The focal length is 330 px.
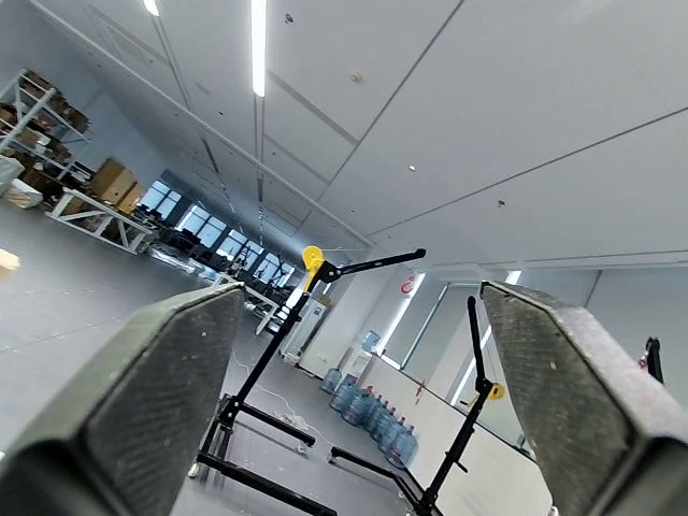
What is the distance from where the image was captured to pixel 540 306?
0.072 m

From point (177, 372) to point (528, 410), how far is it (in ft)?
0.256

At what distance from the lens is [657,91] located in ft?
4.452

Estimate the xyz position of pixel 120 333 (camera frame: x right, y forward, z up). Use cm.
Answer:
(-4.5, 6.2, -1.1)

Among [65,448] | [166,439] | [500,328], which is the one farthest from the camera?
[500,328]

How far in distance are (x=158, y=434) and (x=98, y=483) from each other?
0.013 meters

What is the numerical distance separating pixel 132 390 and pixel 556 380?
0.077 metres

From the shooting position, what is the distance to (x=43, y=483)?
1.68 inches

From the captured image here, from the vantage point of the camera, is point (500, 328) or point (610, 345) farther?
point (500, 328)

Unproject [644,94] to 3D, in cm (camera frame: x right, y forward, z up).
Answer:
(124.2, 139.0, 77.9)

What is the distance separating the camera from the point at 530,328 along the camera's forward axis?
0.075 metres

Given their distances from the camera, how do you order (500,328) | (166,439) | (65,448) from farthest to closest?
(500,328)
(166,439)
(65,448)

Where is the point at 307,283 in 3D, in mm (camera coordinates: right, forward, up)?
(-289, 1907, -56)

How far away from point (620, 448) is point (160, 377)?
0.257 ft

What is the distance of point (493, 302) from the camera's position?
0.097 meters

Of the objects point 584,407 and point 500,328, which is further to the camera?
point 500,328

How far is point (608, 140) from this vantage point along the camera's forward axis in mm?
1651

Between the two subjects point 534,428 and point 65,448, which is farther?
point 534,428

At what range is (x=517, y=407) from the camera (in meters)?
0.082

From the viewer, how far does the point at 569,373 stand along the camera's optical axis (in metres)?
0.062

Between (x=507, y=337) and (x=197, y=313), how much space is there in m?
0.077

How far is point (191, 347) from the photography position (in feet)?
0.237

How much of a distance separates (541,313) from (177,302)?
0.079m
